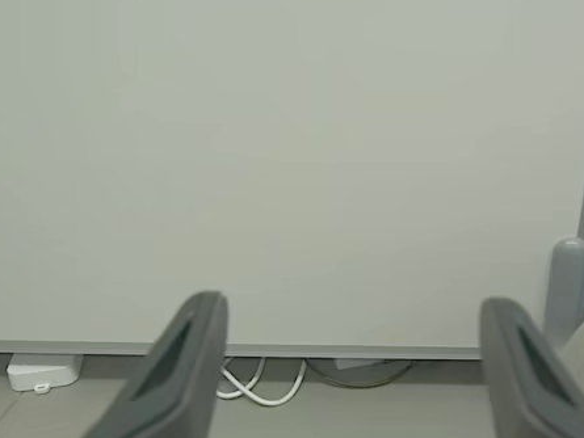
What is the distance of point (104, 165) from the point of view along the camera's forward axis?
776 mm

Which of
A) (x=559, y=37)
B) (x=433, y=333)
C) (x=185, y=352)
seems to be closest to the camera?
(x=185, y=352)

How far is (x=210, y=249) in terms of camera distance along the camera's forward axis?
80.3cm

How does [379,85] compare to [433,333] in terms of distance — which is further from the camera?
[433,333]

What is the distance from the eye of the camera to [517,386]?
0.080 m

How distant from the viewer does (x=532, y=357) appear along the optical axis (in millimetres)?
86

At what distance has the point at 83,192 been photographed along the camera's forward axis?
794mm

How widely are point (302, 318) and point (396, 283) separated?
0.134 metres

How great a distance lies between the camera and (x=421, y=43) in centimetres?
65.8

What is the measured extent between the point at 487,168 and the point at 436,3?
0.605 ft

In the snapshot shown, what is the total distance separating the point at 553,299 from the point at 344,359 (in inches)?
12.06

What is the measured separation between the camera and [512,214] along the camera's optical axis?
0.722 metres

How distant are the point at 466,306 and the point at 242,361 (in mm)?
354

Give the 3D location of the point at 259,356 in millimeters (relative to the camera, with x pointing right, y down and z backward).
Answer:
(-46, 187, -864)

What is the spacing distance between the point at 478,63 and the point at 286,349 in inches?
17.15

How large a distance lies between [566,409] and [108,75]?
2.343ft

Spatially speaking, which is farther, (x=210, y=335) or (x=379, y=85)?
(x=379, y=85)

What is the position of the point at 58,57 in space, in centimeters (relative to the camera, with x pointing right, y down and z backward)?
(-24.8, -17.1, -72.7)

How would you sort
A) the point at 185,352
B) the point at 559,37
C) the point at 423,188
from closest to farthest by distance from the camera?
the point at 185,352, the point at 559,37, the point at 423,188

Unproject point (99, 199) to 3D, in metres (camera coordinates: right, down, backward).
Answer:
(-0.230, -0.021, -0.796)

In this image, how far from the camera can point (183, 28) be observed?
0.692m

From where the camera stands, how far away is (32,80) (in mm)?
744
